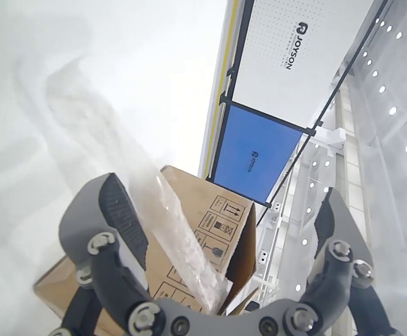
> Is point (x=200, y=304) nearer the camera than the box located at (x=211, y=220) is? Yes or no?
yes
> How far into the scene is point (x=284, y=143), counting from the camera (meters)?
Approximately 2.536m.
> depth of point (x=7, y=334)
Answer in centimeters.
Somewhere near 18.2cm.
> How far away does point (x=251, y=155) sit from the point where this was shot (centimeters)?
285.6cm.
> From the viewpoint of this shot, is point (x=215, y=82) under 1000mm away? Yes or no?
no
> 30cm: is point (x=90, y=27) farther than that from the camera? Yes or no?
no
